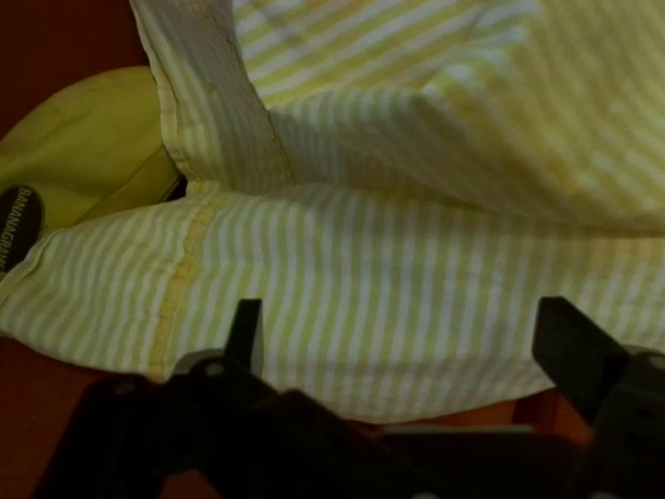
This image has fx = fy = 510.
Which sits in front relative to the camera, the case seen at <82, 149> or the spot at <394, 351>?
spot at <394, 351>
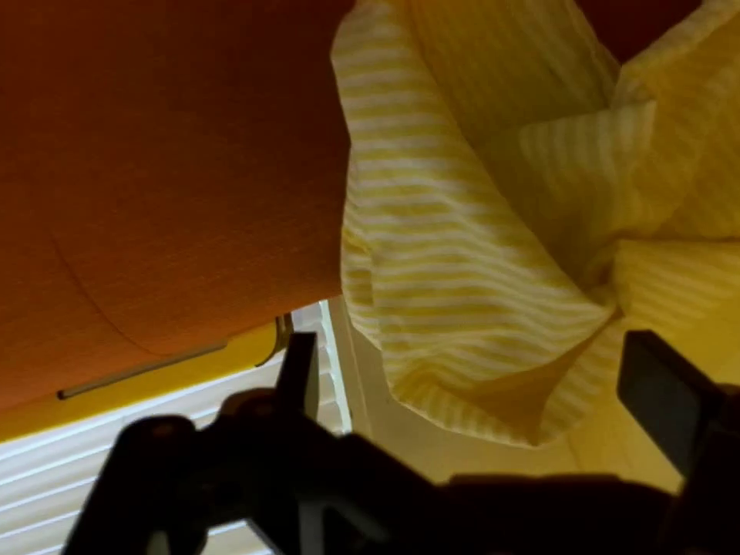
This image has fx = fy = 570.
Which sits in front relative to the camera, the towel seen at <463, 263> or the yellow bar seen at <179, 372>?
towel
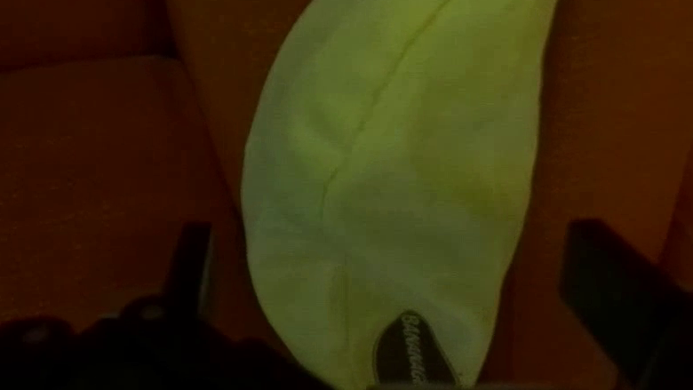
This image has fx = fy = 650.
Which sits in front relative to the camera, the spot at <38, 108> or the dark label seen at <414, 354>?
dark label seen at <414, 354>
